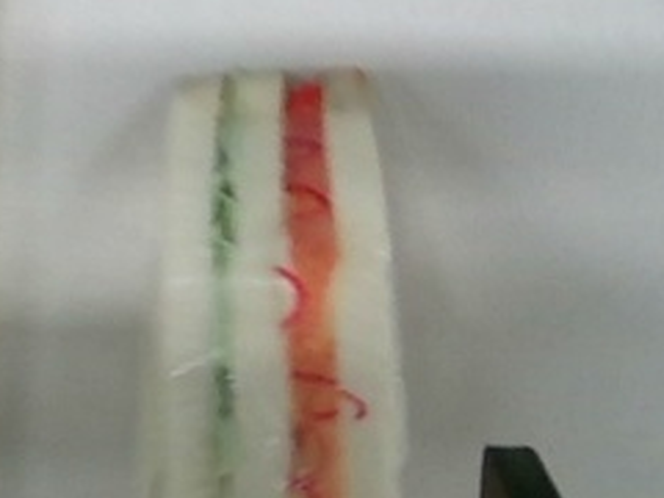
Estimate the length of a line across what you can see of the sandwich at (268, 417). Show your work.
Real span ≈ 5.4 cm
Endpoints: (146, 419), (406, 416)
Apparent span = √((406 - 146)² + (419 - 416)²) = 260 px
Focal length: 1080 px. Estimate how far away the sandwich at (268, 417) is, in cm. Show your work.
Distance = focal length · real span / apparent span = 1080 · 5.4 / 260 = 22.4 cm
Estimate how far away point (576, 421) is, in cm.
29.4
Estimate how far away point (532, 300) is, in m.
0.287
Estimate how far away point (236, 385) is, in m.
0.217
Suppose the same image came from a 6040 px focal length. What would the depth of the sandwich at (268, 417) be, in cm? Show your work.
Distance = focal length · real span / apparent span = 6040 · 5.4 / 260 = 125.4 cm
